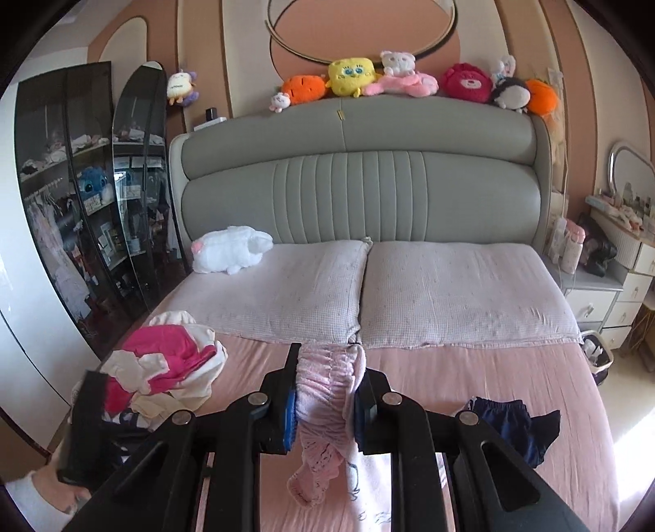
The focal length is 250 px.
### Which is the closer of the two, the ruffled pink waistband located at column 324, row 393 or the navy garment located at column 512, row 426?
The ruffled pink waistband is nearer the lens.

### Need depth of the white plush located at column 229, row 250 from the camera.
It's 79.7cm away.

### Which is the more faraway one, pixel column 444, row 303 or pixel column 325, row 98?
Looks like pixel column 325, row 98.

### Find the depth of pixel column 176, row 262.
Roughly 162.5cm.

### Depth estimate for pixel column 226, row 247, please.
The depth is 79.4cm.

### depth of pixel column 166, row 251
Approximately 153.2cm.

### If I'm looking through this camera, how far away is pixel column 192, row 373?
The depth is 53.6cm.

